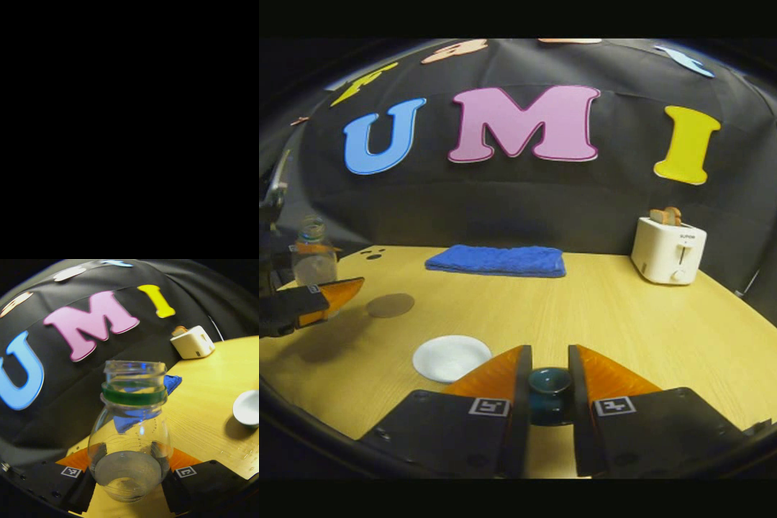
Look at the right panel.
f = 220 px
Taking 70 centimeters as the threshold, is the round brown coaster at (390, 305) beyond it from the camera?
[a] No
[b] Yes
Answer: a
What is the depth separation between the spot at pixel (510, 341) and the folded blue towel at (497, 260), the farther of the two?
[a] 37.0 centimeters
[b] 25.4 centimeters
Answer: b
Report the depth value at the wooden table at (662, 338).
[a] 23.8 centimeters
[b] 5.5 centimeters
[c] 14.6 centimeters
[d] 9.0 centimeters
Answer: a
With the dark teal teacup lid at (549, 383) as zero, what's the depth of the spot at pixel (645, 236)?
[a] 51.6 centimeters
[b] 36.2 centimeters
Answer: b
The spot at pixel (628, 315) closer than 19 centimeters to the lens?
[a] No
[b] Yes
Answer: a
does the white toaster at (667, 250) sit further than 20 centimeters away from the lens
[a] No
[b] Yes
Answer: b
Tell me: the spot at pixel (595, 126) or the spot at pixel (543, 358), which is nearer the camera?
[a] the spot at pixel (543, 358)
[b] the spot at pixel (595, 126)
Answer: a
